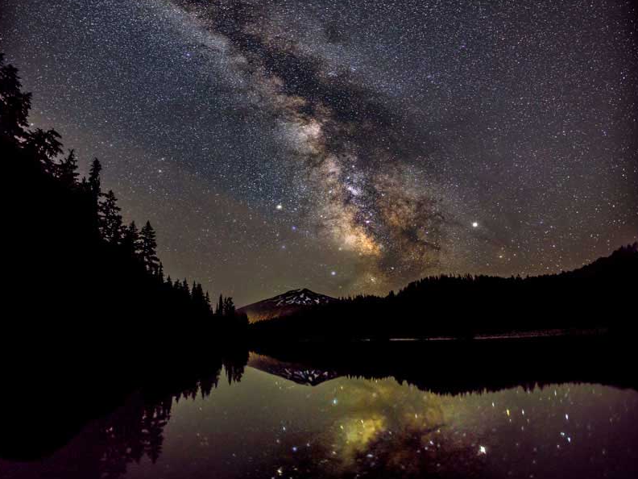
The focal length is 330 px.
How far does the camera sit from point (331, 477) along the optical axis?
5634 millimetres

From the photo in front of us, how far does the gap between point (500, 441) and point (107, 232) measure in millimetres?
52379

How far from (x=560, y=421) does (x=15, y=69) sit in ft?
170

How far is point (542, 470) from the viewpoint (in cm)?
562

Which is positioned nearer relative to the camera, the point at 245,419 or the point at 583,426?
the point at 583,426

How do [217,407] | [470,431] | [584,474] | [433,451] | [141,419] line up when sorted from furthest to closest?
[217,407]
[141,419]
[470,431]
[433,451]
[584,474]

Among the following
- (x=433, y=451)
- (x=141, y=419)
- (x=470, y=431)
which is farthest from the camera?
(x=141, y=419)

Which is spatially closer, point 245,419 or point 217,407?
point 245,419

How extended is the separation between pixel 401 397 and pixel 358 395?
1.93 m

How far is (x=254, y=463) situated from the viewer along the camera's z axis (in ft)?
21.9

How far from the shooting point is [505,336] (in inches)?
3162

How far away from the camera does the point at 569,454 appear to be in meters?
6.33

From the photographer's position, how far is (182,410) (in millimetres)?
11700

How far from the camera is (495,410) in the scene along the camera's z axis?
10058mm

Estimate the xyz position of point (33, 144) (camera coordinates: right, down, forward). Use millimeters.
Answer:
(-31121, -10278, 35949)

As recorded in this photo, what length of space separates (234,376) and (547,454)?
2114cm

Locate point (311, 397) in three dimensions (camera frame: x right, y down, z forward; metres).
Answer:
(-0.33, 6.65, 13.97)

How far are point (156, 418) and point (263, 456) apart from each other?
214 inches

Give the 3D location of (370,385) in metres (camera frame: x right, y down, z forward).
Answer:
(2.52, 7.10, 16.25)

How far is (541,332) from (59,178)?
9724cm

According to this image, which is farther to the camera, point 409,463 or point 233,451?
point 233,451

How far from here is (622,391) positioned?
458 inches

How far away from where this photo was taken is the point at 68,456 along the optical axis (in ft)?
23.2
